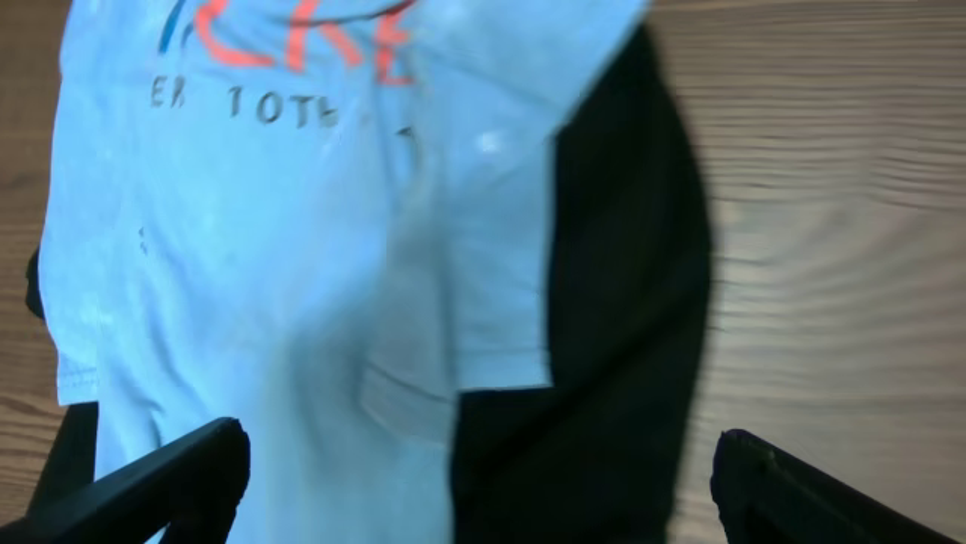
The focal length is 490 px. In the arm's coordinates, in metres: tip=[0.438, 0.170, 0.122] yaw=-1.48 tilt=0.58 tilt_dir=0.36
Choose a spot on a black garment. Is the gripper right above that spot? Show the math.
Black garment: pixel (568, 448)
Spot straight below the gripper: (526, 384)
Offset right in the picture ≈ 0.017 m
Offset up in the picture ≈ -0.028 m
Picture right, in the arm's axes = (cos(yaw), sin(yaw)) = (cos(-1.48), sin(-1.48)) = (0.091, -0.996)
Picture up, in the arm's axes = (-sin(yaw), cos(yaw)) = (0.996, 0.091)
Move = offset right · picture right + offset up · picture up = 0.017 · (0.091, -0.996) + (-0.028) · (0.996, 0.091) = (-0.026, -0.019) m
Target = tip + move = (0.438, 0.170) + (-0.026, -0.019) = (0.412, 0.151) m
Length of the move = √((-0.026)² + (-0.019)²) = 0.032 m
Lined up (within 0.02 m)? 0.032 ≥ 0.02, so no
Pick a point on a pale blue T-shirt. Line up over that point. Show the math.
Pale blue T-shirt: pixel (299, 225)
Spot straight below the gripper: (526, 384)
Offset right in the picture ≈ -0.100 m
Offset up in the picture ≈ 0.066 m
Picture right, in the arm's axes = (cos(yaw), sin(yaw)) = (cos(-1.48), sin(-1.48)) = (0.091, -0.996)
Picture up, in the arm's axes = (-sin(yaw), cos(yaw)) = (0.996, 0.091)
Move = offset right · picture right + offset up · picture up = -0.100 · (0.091, -0.996) + 0.066 · (0.996, 0.091) = (0.057, 0.106) m
Target = tip + move = (0.438, 0.170) + (0.057, 0.106) = (0.495, 0.276) m
Length of the move = √(0.057² + 0.106²) = 0.120 m
Lined up to begin with (within 0.02 m)? 0.120 ≥ 0.02, so no
